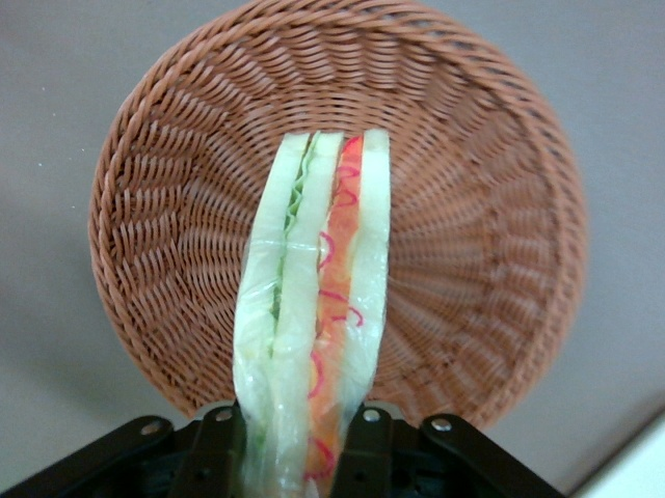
### I'm trying to tell which is farther from the camera, the surface at (275, 280) or the surface at (432, 156).
the surface at (432, 156)

